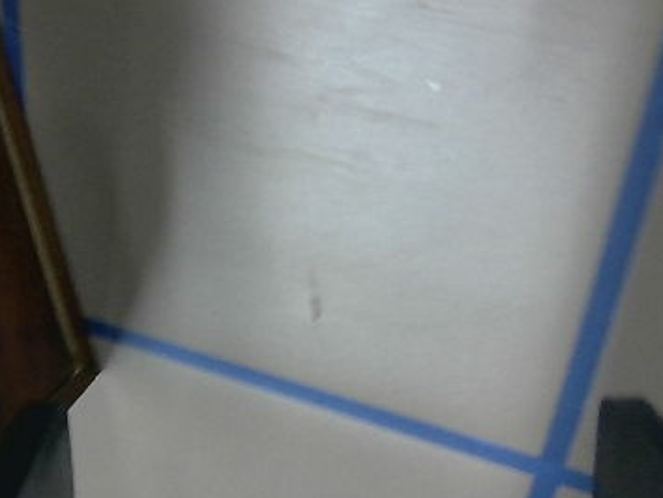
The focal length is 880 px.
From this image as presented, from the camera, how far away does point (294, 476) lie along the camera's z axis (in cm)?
40.6

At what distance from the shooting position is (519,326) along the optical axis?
33.2cm

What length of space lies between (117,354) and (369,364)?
0.121 metres

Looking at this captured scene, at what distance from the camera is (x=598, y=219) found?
30.3 cm

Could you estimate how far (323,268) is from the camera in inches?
13.64

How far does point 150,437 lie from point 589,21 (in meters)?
0.275

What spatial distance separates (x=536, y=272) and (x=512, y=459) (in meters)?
0.088

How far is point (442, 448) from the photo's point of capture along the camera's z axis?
1.217 feet

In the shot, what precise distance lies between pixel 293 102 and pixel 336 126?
0.059 ft

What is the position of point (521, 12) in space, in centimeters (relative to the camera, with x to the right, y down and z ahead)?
(6.0, -7.5, 27.7)

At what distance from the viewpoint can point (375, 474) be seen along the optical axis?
39.0 cm

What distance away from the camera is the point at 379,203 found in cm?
32.5

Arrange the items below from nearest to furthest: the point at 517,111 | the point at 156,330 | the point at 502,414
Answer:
the point at 517,111 → the point at 502,414 → the point at 156,330

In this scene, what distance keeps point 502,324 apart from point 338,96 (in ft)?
0.346

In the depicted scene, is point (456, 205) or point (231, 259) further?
point (231, 259)

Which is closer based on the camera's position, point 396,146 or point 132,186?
point 396,146

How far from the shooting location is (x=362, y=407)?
374 millimetres

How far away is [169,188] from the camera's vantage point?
0.350 meters

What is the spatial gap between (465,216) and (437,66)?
0.184 feet

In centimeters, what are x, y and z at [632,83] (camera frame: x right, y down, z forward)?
(9.3, -5.2, 27.8)

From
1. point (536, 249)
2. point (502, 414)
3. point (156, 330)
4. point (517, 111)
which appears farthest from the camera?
point (156, 330)

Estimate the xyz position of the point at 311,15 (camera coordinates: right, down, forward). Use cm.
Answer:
(-0.7, -8.0, 29.8)

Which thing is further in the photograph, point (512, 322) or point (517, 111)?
point (512, 322)
